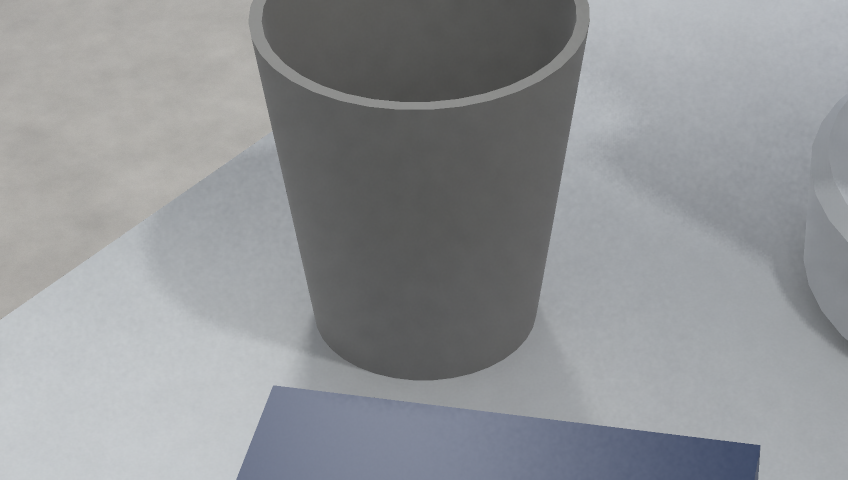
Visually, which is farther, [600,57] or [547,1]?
[600,57]

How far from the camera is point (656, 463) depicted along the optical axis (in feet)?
1.938

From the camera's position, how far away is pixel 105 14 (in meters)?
2.295

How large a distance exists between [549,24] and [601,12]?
139 millimetres

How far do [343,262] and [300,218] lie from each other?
0.60 inches

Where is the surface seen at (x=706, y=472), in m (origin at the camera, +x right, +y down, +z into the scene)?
(0.057, 0.047, 0.588)

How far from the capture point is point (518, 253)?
669 mm

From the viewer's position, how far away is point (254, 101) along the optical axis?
2193 mm

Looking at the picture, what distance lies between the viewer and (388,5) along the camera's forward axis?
0.693 metres

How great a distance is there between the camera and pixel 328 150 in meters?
0.643

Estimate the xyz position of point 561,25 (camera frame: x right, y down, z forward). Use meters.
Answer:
(0.032, -0.049, 0.670)

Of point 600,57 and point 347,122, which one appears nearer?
point 347,122

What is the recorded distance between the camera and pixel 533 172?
654mm

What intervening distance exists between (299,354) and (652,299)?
0.087 m

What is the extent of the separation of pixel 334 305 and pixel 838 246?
0.388 ft

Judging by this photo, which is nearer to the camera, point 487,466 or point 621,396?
point 487,466

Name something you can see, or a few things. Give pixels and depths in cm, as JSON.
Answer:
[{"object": "cup", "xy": [421, 179], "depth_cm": 64.1}]

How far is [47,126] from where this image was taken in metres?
2.172
